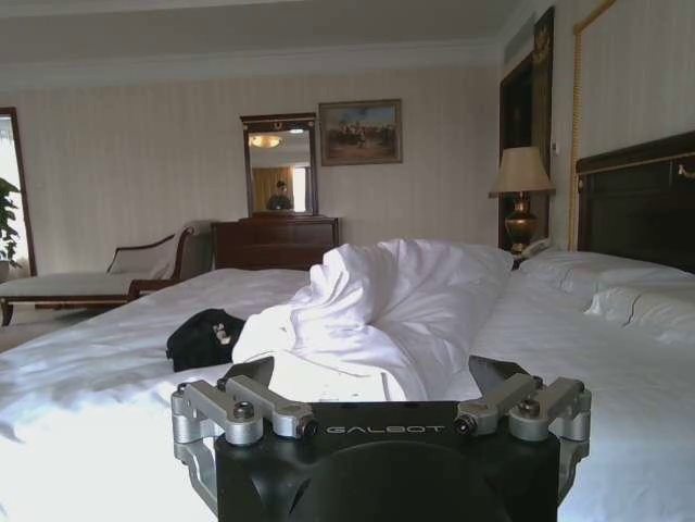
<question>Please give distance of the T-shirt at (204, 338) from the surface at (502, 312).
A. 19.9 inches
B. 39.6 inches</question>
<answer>B. 39.6 inches</answer>
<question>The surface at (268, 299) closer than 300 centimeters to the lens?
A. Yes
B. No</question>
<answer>A. Yes</answer>
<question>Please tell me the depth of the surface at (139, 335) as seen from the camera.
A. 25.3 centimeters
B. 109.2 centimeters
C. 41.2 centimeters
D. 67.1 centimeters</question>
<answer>B. 109.2 centimeters</answer>
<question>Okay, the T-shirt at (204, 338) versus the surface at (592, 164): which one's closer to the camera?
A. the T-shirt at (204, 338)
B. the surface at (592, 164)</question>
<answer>A. the T-shirt at (204, 338)</answer>
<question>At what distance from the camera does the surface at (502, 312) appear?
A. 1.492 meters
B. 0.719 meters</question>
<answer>A. 1.492 meters</answer>
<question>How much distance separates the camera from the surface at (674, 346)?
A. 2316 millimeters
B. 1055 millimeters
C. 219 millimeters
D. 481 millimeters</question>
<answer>B. 1055 millimeters</answer>
